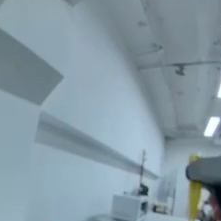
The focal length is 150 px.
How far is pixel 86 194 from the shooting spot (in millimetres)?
1193

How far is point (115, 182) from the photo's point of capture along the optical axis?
1753mm

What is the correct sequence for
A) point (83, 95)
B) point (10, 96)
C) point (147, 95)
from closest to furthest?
1. point (10, 96)
2. point (83, 95)
3. point (147, 95)

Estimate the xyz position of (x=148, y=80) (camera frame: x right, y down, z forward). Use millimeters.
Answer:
(693, -566, 2905)

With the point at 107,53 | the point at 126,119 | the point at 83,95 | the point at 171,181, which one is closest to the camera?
the point at 83,95

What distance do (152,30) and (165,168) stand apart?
424.7cm

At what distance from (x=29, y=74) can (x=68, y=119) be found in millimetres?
395

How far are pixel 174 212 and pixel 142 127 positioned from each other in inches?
130.03

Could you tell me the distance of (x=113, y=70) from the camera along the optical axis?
5.587 feet

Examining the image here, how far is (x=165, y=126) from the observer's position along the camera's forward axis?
4595 mm

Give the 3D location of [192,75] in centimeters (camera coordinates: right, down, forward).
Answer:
(150.2, -71.2, 280.7)

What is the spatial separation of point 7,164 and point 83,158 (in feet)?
2.553

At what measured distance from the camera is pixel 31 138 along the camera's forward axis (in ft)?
2.130

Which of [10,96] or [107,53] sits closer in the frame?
[10,96]

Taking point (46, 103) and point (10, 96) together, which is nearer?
point (10, 96)

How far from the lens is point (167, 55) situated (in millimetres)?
2469

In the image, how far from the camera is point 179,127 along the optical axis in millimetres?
4805

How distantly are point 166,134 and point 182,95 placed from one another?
2.157 metres

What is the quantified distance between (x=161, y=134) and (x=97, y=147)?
3.511m

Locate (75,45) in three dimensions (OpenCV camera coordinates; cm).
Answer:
(-24.2, -48.5, 112.5)

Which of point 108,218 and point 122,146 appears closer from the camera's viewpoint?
point 108,218

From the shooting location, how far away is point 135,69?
2.499 meters

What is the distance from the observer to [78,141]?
1209mm
